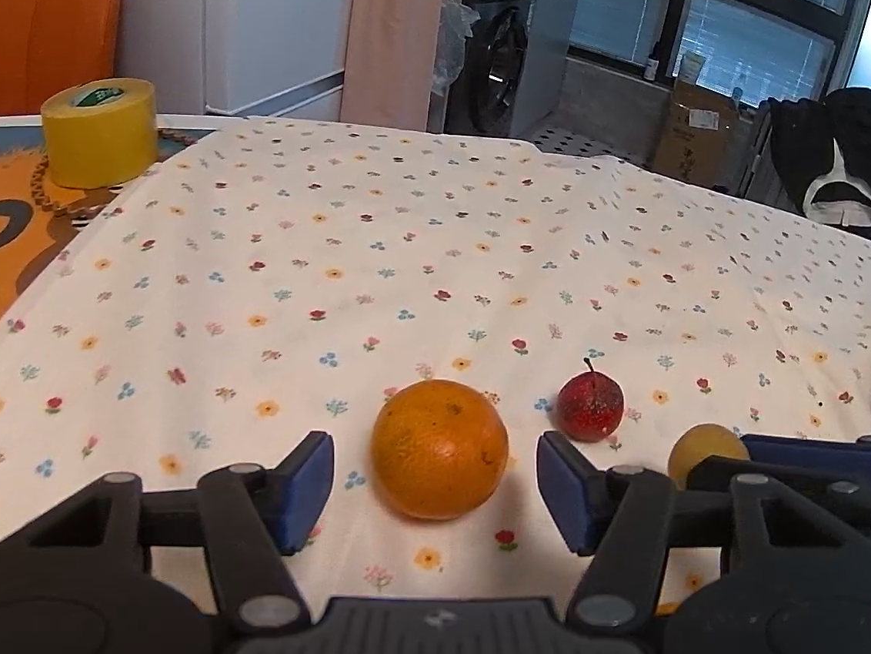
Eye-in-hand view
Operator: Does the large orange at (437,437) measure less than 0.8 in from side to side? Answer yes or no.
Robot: No.
